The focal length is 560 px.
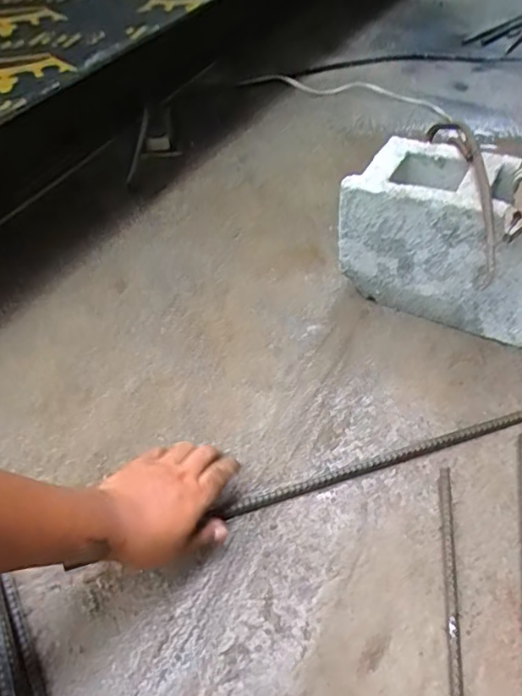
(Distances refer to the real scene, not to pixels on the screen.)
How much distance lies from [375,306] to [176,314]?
27.7 centimetres

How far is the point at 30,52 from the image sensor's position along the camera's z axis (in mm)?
776

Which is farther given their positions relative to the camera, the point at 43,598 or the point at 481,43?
the point at 481,43

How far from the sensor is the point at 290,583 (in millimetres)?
534

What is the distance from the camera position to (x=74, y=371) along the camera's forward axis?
72.6cm

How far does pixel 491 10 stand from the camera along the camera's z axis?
145.9cm

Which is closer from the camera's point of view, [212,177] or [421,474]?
[421,474]

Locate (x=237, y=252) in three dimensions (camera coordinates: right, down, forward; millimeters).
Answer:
(-36, -145, 870)

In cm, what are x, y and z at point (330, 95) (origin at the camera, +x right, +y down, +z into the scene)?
(14.5, -52.3, 119.1)

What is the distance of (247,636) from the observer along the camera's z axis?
50.3 centimetres

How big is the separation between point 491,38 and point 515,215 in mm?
1040

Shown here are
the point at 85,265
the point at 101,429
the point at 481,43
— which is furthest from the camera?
the point at 481,43

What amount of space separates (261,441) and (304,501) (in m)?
0.090

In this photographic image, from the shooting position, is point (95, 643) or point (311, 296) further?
point (311, 296)

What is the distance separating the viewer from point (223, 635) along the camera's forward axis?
0.504 metres

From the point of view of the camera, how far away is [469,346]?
73.3cm

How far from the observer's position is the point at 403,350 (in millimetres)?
730

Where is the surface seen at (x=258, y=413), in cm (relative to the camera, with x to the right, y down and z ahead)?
(-0.3, 8.0, 67.3)

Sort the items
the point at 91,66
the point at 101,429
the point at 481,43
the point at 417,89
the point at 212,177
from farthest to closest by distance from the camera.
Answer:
the point at 481,43, the point at 417,89, the point at 212,177, the point at 91,66, the point at 101,429

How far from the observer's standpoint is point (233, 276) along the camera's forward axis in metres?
0.837

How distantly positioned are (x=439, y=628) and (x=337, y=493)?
0.526 feet

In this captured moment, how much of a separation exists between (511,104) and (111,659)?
1.217 meters

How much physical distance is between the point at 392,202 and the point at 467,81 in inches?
30.40
